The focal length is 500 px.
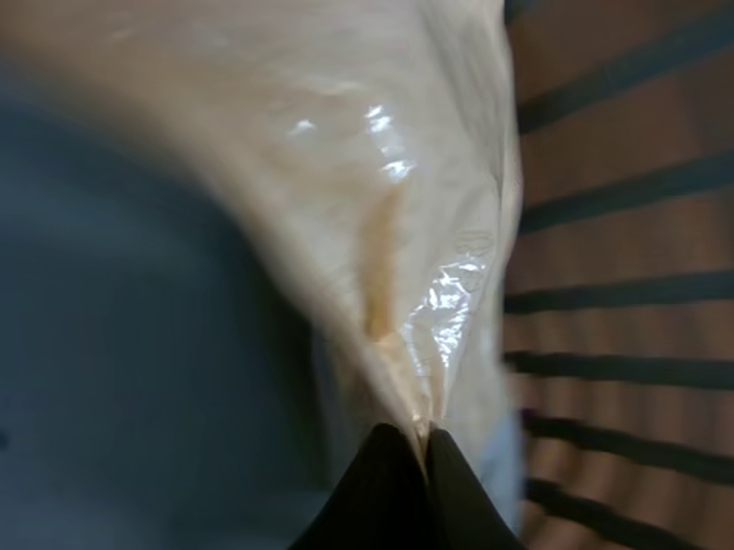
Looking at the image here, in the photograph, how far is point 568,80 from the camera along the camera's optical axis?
156 millimetres

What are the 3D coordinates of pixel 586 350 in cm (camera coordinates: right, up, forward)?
(8.8, -3.0, 19.2)

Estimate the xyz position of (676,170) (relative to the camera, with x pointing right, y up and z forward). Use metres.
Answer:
(0.091, 0.031, 0.138)

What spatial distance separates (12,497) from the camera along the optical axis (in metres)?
0.158

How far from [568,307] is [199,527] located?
0.516ft

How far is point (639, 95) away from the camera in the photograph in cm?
13.9

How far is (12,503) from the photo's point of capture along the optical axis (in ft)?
0.518

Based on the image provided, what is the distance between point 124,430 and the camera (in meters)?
0.170

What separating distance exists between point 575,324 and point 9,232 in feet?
0.644

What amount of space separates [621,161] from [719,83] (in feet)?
0.114

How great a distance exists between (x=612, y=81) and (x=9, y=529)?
0.749 feet

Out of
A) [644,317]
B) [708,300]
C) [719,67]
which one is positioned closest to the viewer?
[719,67]

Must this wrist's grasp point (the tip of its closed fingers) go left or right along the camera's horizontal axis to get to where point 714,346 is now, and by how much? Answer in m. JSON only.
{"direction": "right", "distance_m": 0.105}

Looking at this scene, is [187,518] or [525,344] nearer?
[187,518]

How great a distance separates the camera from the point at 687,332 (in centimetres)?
15.6

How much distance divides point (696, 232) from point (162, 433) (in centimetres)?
18.2

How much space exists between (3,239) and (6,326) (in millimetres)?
27

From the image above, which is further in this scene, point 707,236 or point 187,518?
point 187,518

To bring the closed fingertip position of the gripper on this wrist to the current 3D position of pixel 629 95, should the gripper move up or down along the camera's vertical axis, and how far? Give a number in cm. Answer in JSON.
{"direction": "up", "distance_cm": 8.8}

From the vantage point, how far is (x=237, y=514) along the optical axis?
178 mm

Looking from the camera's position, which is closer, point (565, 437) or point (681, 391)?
point (681, 391)

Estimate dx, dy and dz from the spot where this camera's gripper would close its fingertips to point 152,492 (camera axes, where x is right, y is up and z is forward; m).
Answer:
(-0.079, -0.039, 0.077)

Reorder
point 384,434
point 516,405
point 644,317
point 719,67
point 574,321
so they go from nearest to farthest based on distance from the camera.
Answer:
point 384,434, point 719,67, point 644,317, point 574,321, point 516,405

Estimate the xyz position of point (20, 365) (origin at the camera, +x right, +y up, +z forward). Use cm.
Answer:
(-10.7, -2.8, 16.2)

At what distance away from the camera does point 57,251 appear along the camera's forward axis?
16.1cm

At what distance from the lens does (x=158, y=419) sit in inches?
6.73

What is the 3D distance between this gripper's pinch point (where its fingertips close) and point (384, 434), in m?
0.011
